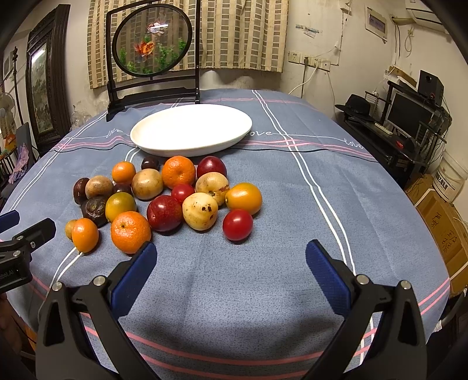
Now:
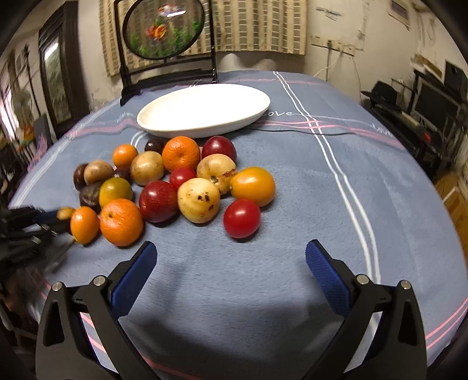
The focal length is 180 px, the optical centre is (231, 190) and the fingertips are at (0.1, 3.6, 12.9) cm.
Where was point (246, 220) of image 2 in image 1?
[242, 225]
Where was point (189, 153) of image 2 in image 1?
[187, 171]
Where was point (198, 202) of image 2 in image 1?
[202, 212]
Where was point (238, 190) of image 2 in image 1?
[233, 202]
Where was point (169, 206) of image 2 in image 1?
[175, 217]
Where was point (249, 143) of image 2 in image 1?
[235, 161]
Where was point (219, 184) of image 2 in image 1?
[216, 197]
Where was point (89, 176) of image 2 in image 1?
[91, 190]
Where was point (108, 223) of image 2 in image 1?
[121, 233]
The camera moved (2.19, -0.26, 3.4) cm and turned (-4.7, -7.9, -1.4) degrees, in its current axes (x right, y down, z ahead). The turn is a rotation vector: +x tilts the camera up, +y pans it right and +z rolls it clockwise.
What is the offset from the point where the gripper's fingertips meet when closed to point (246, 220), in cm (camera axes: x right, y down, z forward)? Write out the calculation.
Same point in image 1: (242, 225)
Lens distortion: small
Corrected for the turn = (242, 225) rotated by (4.7, 7.9, 1.4) degrees = (266, 211)
Parallax in x = 266 - 246 = 20 px
Pixels from centre = 266 - 231 = 35 px
Depth = (focal length × move right - pixels from centre × move ahead) / parallax = (180 × 2.19 - 35 × 3.4) / 20 = (394.2 - 119) / 20 = 275.2 / 20 = 13.8 cm
Right of the camera = (x - centre x) × depth / focal length = (246 - 231) × 13.8 / 180 = 1.1 cm
Down from the camera = (y - centre y) × depth / focal length = (220 - 190) × 13.8 / 180 = 2.3 cm
Offset = (right, down, depth) - fingertips = (1.1, 2.3, 13.8) - (0.1, 3.6, 12.9) = (1.0, -1.3, 0.9) cm
Would closing now pinch that exact spot? maybe
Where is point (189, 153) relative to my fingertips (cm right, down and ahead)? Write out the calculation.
Same point in image 1: (187, 171)
Lens distortion: small
Corrected for the turn = (187, 171) rotated by (4.7, 7.9, 1.4) degrees = (213, 156)
Parallax in x = 213 - 189 = 24 px
Pixels from centre = 213 - 231 = -18 px
Depth = (focal length × move right - pixels from centre × move ahead) / parallax = (180 × 2.19 - (-18) × 3.4) / 24 = (394.2 - (-61.2)) / 24 = 455.4 / 24 = 19.0 cm
Right of the camera ≈ -4.6 cm
Down from the camera ≈ -4.1 cm
Offset = (right, down, depth) - fingertips = (-4.6, -4.1, 19.0) - (0.1, 3.6, 12.9) = (-4.7, -7.7, 6.1) cm
Would closing now pinch that exact spot? no
